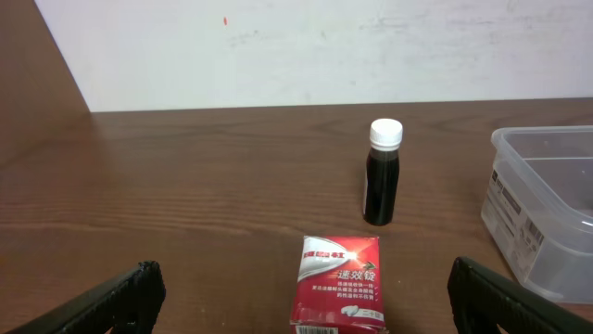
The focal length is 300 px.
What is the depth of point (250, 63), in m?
0.558
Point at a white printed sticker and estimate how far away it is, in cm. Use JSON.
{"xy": [520, 231], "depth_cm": 25.8}
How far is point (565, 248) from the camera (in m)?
0.211
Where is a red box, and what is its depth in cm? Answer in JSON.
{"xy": [338, 301], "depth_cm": 19.7}
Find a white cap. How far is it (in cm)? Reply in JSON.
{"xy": [385, 128], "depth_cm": 27.4}
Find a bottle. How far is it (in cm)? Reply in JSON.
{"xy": [382, 160], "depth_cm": 28.8}
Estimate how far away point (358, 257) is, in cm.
22.4
